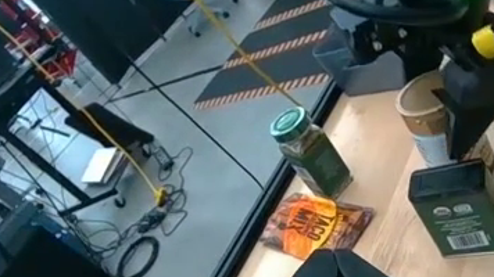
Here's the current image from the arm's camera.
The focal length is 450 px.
[request] How much length does the green-lidded jar at column 311, row 153 have? In mm, please.
[reply] 113mm
[request] From the camera, how far is the green-lidded jar at column 311, row 153? In mm, please.
[reply] 489mm
[request] width of the green-lidded jar at column 311, row 153? In mm, please.
[reply] 49mm
